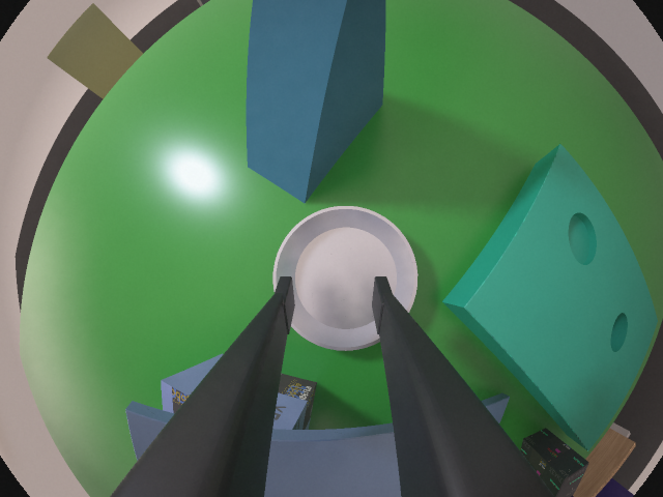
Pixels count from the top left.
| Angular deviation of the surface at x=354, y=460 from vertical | 64 deg |
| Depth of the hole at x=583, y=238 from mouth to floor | 7mm |
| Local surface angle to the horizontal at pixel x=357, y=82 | 90 deg |
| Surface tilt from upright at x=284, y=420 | 0 deg |
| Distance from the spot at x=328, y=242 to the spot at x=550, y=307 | 142mm |
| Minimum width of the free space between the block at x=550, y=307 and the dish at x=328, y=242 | 21mm |
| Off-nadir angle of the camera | 11 deg |
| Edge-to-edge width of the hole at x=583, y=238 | 34mm |
